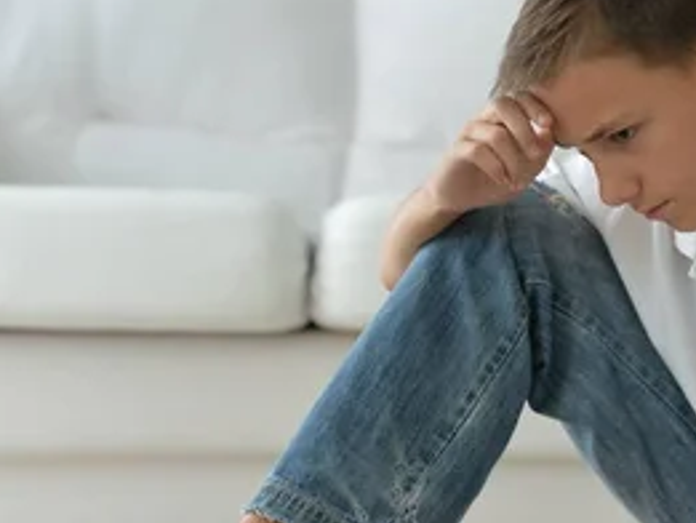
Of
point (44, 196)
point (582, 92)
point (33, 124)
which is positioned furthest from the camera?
point (33, 124)

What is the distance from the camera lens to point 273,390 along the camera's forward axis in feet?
8.12

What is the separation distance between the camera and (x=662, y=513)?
1.58 meters

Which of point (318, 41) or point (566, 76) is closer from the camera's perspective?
point (566, 76)

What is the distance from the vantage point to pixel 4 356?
247 cm

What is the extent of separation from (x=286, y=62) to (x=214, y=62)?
99 mm

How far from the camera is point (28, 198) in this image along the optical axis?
2466mm

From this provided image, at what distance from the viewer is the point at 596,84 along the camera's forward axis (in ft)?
4.67

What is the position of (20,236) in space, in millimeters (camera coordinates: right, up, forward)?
(-342, 26, 2437)

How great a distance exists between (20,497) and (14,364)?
0.49ft

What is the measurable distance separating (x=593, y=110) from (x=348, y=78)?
1.81 m

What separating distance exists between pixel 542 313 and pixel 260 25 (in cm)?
171

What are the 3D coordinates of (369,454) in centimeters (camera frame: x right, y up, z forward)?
(1, -12, 149)

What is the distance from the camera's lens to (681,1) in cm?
144

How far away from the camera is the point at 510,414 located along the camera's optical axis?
1.55 m

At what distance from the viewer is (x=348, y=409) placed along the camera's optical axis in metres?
1.49

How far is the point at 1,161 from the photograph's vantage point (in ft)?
10.2

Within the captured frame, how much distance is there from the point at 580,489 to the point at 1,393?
0.62 m

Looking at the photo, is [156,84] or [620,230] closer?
[620,230]

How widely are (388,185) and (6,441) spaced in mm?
815

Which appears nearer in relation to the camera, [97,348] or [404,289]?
[404,289]

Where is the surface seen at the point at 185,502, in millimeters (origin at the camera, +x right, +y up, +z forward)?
(-175, -260, 2507)

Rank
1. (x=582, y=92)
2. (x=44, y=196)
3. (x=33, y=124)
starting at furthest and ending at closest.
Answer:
(x=33, y=124) > (x=44, y=196) > (x=582, y=92)
